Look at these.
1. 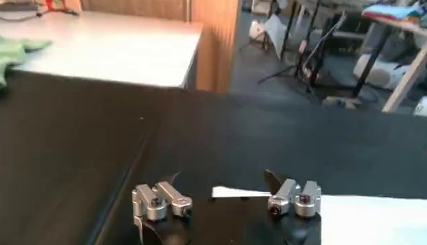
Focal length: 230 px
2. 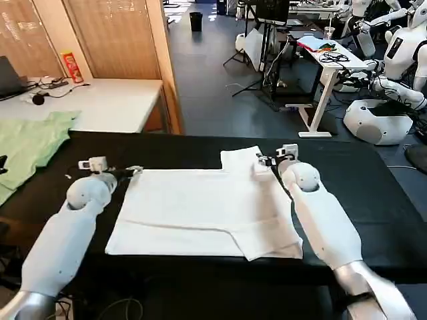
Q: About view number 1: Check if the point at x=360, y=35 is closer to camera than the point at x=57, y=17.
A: No.
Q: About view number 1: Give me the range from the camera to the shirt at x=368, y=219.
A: 25.7 centimetres.
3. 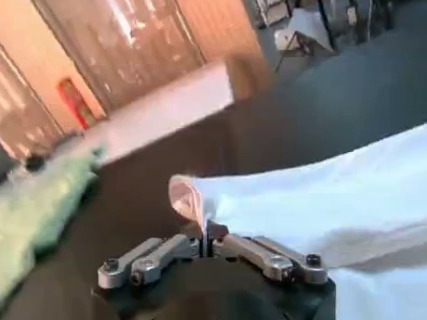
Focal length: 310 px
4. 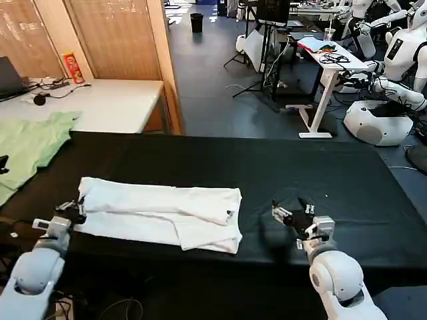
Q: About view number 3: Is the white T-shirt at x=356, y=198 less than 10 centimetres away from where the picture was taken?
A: No.
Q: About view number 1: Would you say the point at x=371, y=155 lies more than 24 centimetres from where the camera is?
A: Yes.
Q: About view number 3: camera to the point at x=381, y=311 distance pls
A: 18.3 centimetres.
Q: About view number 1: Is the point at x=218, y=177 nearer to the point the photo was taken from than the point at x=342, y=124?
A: Yes.
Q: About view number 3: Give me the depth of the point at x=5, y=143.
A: 153.7 centimetres.
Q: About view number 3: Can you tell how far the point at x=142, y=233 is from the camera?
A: 37.7 centimetres.
